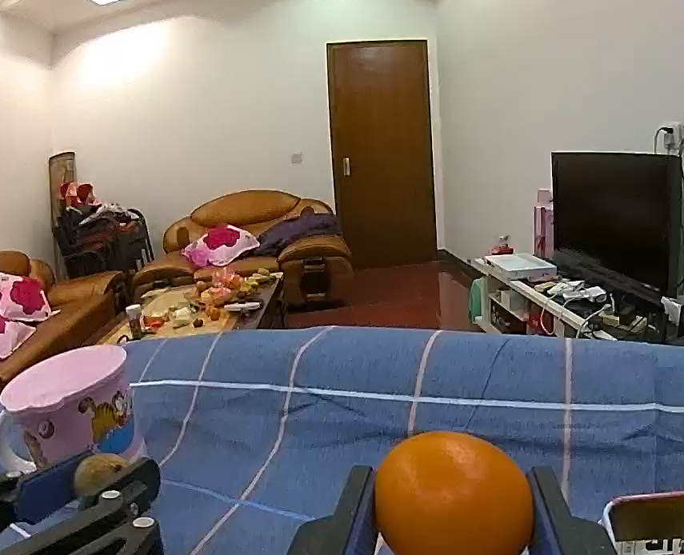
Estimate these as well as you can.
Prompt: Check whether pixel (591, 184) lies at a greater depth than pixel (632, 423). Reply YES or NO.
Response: YES.

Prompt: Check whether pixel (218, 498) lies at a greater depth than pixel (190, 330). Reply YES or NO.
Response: NO.

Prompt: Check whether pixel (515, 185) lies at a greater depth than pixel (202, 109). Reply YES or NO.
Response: NO.

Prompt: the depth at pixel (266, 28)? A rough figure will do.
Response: It's about 13 feet away.

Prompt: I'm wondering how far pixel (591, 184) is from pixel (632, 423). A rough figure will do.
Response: Around 5 feet, point to point.

